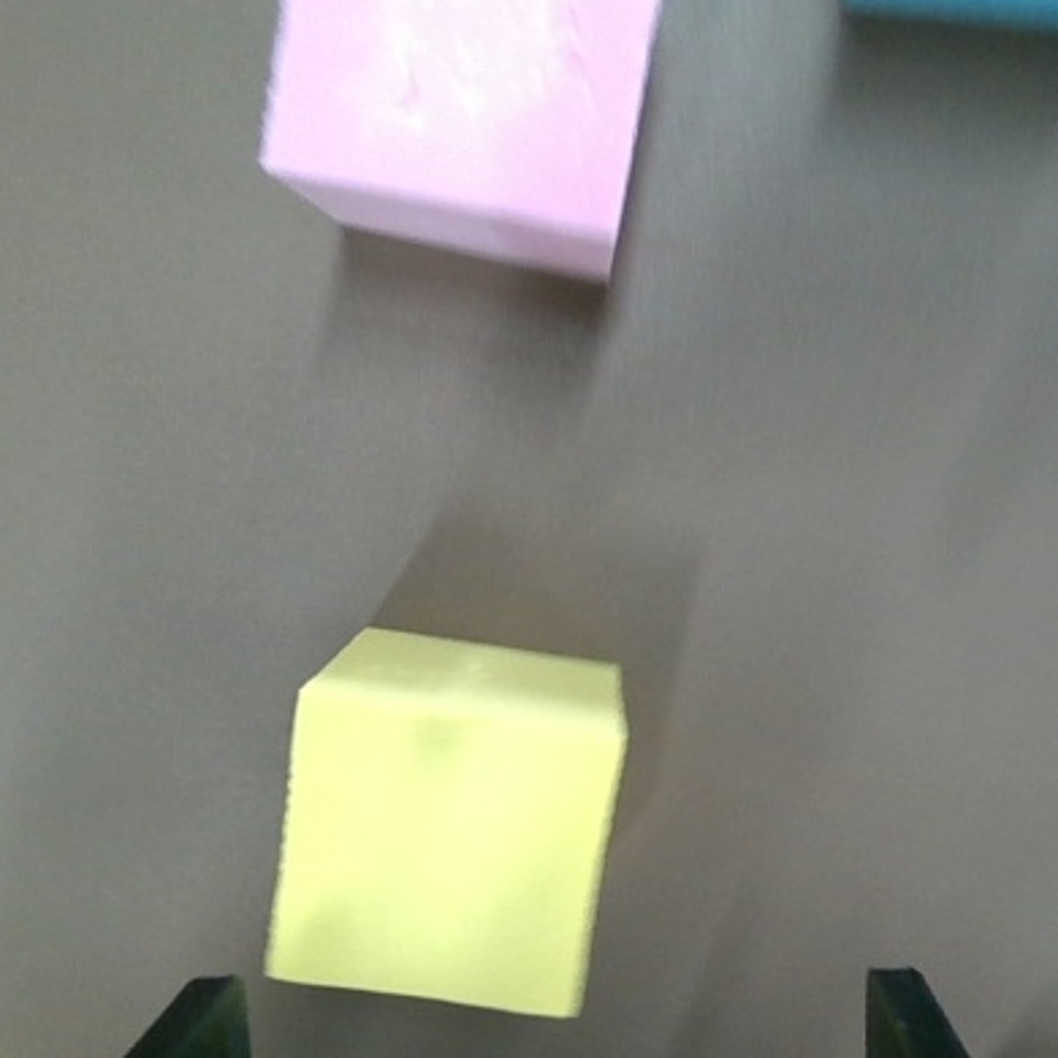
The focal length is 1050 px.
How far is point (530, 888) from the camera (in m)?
0.206
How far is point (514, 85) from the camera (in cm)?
18.0
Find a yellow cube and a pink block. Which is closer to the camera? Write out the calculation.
Yellow cube: at (454, 766), depth ≈ 20.2 cm
Pink block: at (454, 90), depth ≈ 18.0 cm
Comparison: 18.0 < 20.2
Answer: pink block
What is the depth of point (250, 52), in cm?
23.1
